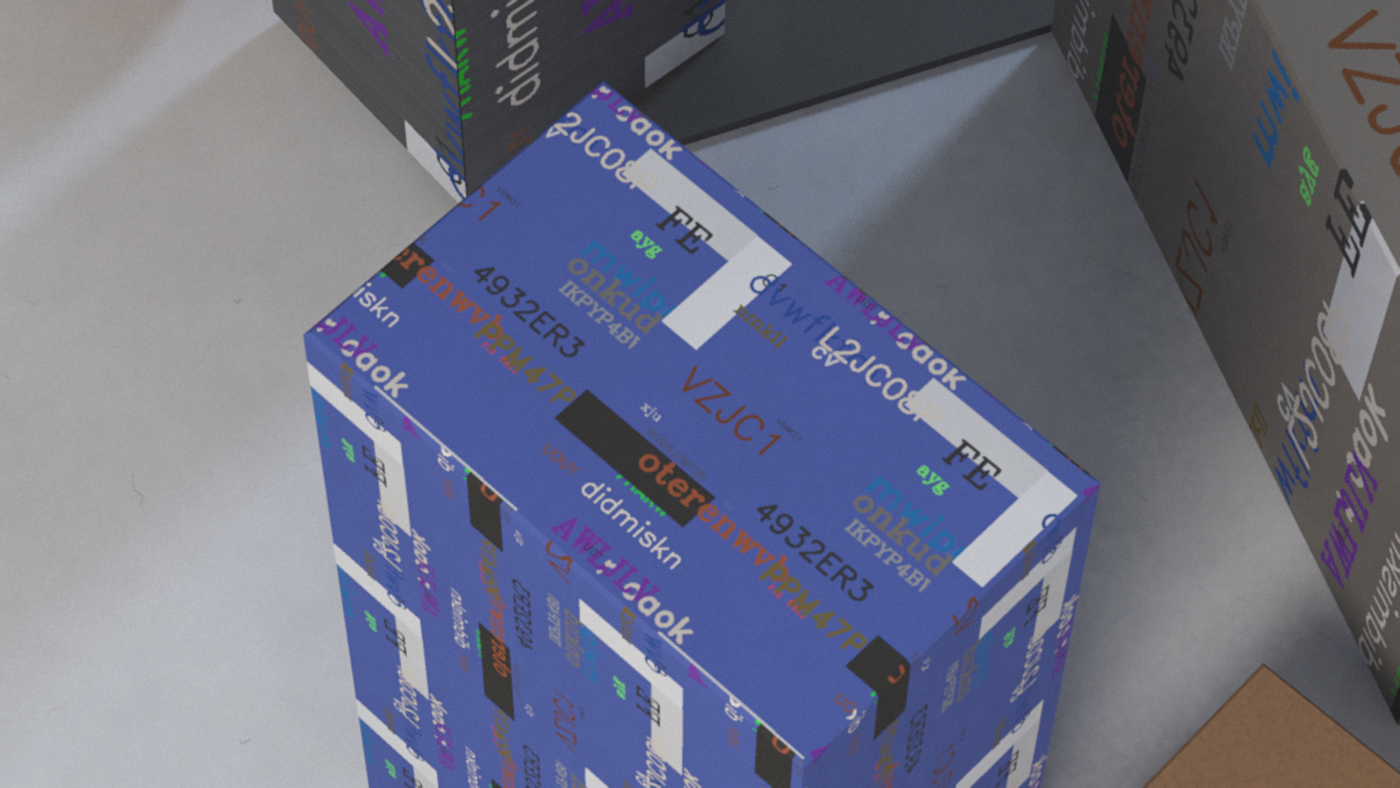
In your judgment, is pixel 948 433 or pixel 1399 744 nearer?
pixel 948 433

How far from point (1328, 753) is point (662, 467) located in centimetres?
18.8

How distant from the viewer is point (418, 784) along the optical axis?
728 mm

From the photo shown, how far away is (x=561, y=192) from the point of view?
24.59 inches

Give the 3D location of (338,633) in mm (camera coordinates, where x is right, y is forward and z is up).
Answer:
(-70, 786, -46)

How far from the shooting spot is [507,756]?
0.68 metres

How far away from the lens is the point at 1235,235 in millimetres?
782

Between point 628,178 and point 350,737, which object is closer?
point 628,178

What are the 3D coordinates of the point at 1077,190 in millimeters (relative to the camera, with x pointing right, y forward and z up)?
(78, 838, 42)

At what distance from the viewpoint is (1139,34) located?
801 mm

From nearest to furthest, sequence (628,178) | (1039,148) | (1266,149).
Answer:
(628,178)
(1266,149)
(1039,148)

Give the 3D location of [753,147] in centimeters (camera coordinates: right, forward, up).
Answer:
(1.1, 84.3, 5.1)

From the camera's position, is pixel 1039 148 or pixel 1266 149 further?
pixel 1039 148

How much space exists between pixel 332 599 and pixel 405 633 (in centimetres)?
11.8

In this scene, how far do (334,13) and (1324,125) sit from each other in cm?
21.4

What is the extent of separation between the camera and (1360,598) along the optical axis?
775 mm

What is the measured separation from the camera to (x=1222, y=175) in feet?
2.55

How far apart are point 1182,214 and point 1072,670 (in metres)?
0.10

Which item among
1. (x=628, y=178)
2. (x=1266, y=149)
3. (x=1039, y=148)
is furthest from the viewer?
(x=1039, y=148)

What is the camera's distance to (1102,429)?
0.81m

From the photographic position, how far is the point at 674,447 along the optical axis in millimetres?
602

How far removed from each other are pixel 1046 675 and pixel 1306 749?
10.5cm

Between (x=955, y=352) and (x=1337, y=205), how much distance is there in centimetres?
11.6
